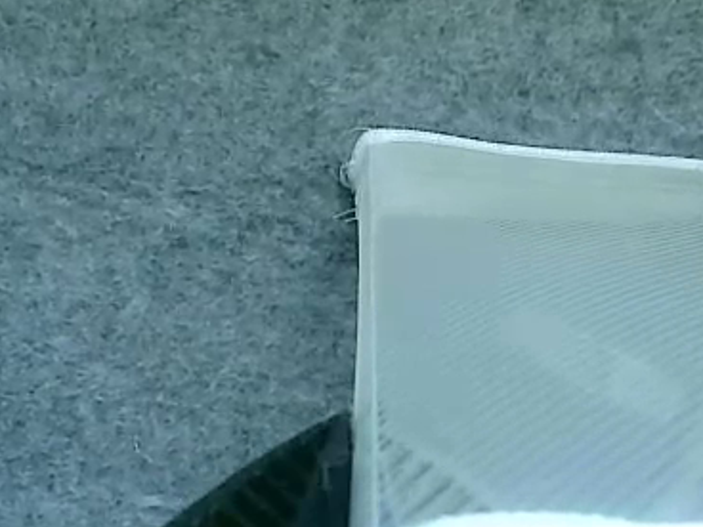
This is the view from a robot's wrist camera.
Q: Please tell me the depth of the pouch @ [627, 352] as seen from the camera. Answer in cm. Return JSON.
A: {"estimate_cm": 25.3}
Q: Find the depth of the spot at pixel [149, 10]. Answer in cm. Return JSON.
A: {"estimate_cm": 27.1}
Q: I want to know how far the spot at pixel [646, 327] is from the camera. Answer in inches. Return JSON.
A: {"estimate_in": 10.0}
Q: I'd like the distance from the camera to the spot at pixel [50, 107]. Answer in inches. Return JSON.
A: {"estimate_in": 10.7}
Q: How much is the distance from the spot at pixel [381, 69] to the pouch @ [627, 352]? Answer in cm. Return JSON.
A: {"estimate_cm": 11.3}
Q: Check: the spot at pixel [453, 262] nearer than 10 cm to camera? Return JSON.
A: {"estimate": false}
